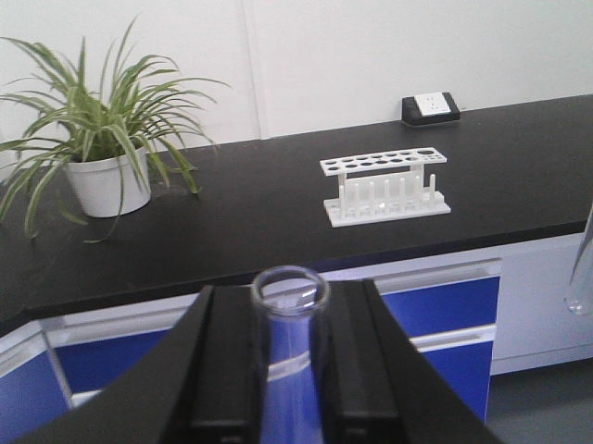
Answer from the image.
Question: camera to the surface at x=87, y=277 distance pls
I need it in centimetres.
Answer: 73 centimetres

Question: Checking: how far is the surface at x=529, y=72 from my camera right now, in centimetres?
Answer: 141 centimetres

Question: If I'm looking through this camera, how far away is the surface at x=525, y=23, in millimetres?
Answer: 1348 millimetres

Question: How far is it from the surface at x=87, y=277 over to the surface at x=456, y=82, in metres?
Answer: 1.16 metres

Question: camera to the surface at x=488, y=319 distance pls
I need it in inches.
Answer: 34 inches

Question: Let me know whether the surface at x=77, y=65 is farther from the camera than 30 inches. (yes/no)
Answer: yes

